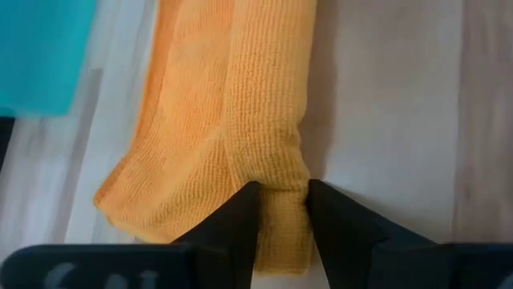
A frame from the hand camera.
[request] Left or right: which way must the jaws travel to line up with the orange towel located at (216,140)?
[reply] left
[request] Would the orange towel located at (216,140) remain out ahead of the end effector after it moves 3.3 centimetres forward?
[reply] No.
